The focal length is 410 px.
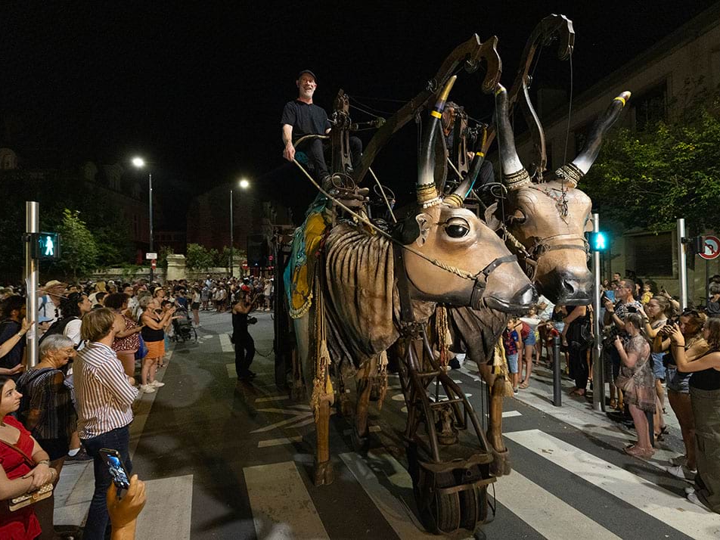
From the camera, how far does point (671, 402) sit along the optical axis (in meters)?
4.68

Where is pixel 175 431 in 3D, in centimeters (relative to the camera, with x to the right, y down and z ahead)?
(-270, 237, 607)

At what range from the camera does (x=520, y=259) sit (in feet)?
12.8

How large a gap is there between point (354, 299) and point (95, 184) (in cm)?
4227

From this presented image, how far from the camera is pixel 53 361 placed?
13.4 ft

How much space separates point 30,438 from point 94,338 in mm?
939

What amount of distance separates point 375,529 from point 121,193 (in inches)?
1884

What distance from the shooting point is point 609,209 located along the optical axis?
1856cm

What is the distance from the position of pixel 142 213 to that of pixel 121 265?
55.9 feet

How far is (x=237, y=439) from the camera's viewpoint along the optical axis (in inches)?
224

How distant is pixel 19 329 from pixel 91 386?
12.1ft

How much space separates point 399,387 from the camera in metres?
8.05

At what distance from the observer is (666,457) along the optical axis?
475cm

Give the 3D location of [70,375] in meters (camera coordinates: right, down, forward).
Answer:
(-2.96, 1.08, 4.28)

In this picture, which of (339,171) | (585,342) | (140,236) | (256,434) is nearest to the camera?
(339,171)

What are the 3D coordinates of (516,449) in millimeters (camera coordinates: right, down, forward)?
(1978, 2258, 5052)

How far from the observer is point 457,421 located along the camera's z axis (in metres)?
3.99

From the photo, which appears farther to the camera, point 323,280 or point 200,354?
point 200,354

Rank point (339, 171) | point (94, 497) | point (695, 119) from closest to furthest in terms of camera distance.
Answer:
point (94, 497) → point (339, 171) → point (695, 119)

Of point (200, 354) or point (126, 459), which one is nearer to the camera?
point (126, 459)

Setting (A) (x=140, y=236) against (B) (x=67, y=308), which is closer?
(B) (x=67, y=308)

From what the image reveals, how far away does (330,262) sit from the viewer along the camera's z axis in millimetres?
3771

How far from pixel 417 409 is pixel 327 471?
1.27m
